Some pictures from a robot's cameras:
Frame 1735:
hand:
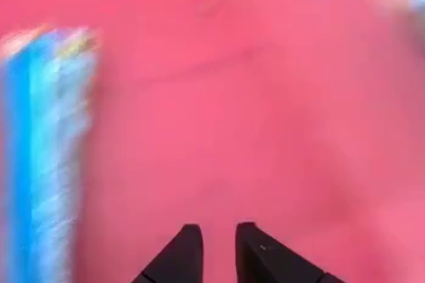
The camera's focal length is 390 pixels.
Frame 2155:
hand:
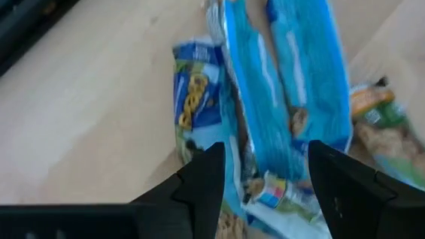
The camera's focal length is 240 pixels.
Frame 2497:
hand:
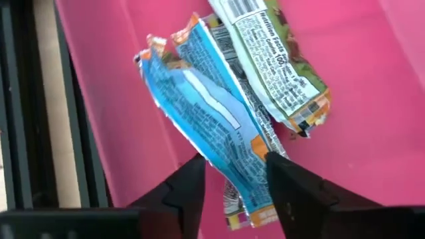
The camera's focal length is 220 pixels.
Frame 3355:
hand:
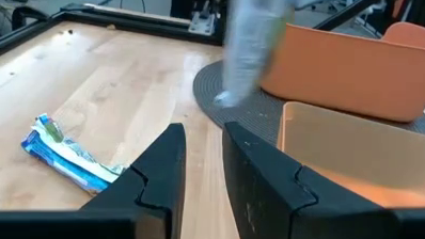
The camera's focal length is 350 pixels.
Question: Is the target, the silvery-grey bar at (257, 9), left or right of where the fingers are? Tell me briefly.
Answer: It's right for the silvery-grey bar at (257, 9).

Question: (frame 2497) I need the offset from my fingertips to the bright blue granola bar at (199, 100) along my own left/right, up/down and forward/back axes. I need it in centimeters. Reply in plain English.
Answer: To get to the bright blue granola bar at (199, 100): 1.8 centimetres to the left, 2.9 centimetres up and 1.0 centimetres forward.

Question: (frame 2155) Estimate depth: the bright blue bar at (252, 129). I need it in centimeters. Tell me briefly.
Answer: 13.0 centimetres or so.

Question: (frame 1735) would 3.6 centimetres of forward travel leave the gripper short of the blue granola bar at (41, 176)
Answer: yes

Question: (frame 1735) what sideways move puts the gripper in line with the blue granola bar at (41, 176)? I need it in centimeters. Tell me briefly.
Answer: 6.9 centimetres to the left, roughly.

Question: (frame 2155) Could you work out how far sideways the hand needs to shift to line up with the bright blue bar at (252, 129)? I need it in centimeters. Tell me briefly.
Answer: 0.5 centimetres to the left, more or less.

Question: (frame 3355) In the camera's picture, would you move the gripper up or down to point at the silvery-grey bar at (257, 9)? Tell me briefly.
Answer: Up, as the camera sees it.

